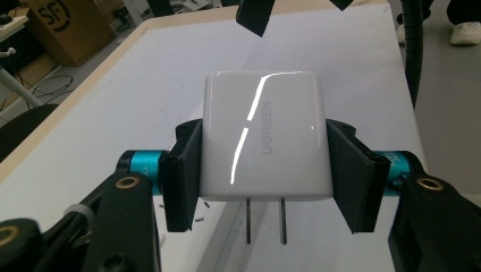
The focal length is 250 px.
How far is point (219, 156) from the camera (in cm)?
8.1
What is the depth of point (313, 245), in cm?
19.4
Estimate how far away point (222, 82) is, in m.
0.090
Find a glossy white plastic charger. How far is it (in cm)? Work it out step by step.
Position in the image: (266, 164)
Opposite edges: (266, 71), (266, 200)
Apparent size = 200 − 71 = 129 px
Physical size ≈ 4.5 cm
Depth = focal length × physical size ÷ apparent size = 250 × 4.5 ÷ 129 = 8.7 cm
